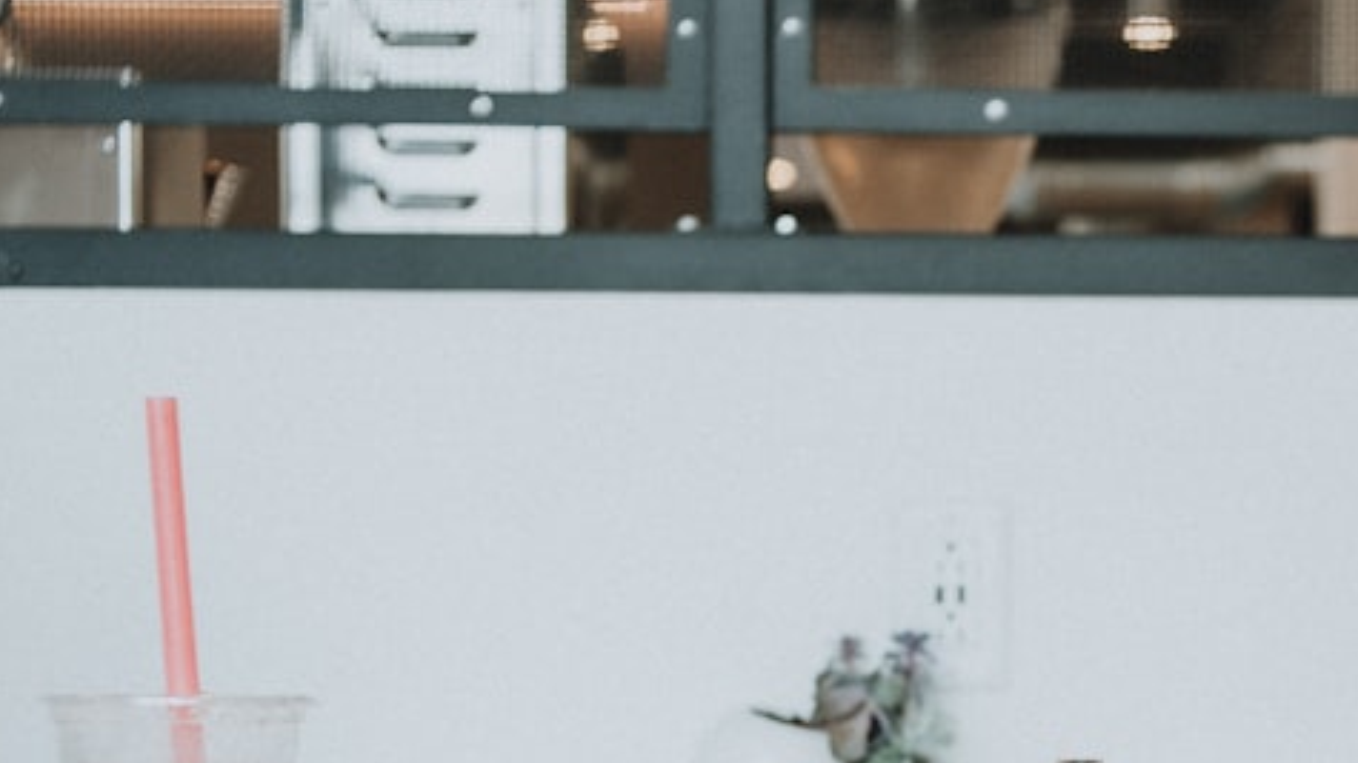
### Could you work out the distance between the spot at pixel (867,715) and the pink straw located at (172,547)?
(A) 0.5 m
(B) 1.9 m
(C) 1.2 m
(D) 0.8 m
(D)

### Please determine whether the pink straw is closer to the camera than the spot at pixel (867,715).
(A) Yes
(B) No
(A)

